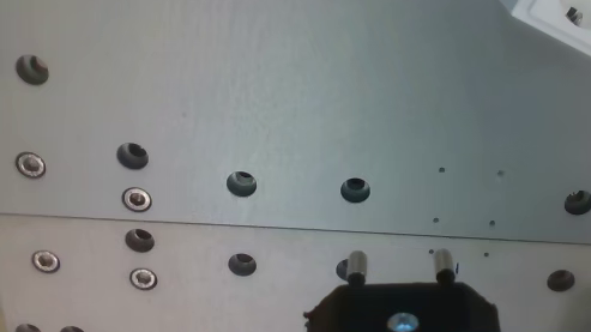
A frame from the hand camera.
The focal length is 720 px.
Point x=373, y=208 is 0 mm above the table.
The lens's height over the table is 392 mm.
